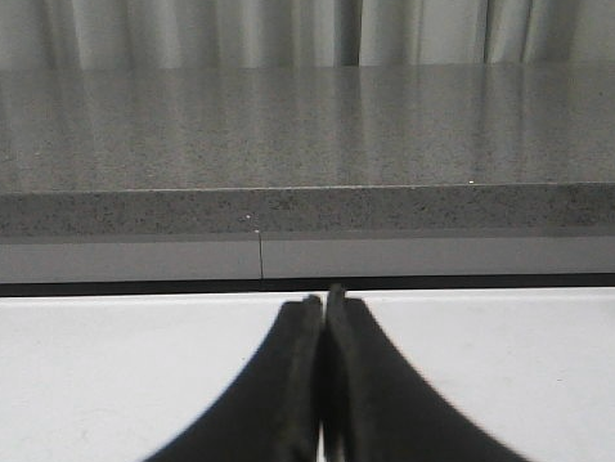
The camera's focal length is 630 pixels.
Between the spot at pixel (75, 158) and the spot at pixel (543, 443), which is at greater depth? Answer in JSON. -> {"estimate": "spot at pixel (75, 158)"}
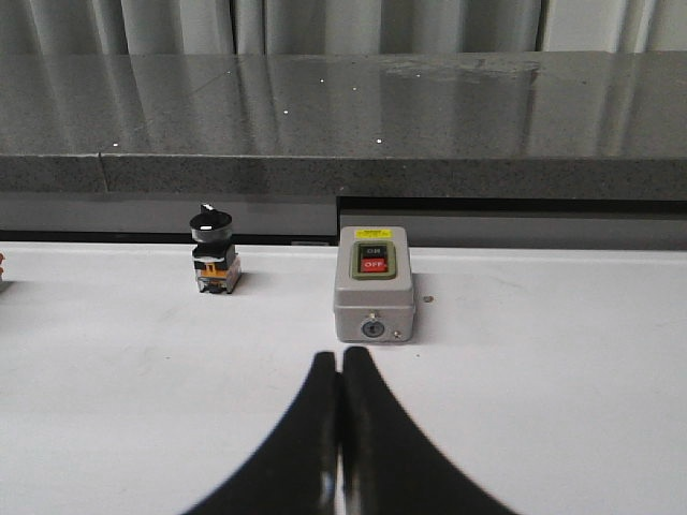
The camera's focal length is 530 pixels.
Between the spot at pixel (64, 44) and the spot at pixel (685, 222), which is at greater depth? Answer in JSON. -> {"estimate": "spot at pixel (64, 44)"}
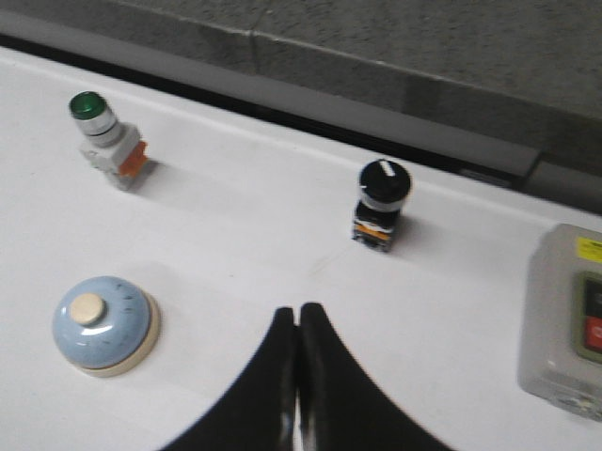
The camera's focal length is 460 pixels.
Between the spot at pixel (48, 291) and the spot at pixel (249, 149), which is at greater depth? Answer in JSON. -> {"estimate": "spot at pixel (249, 149)"}
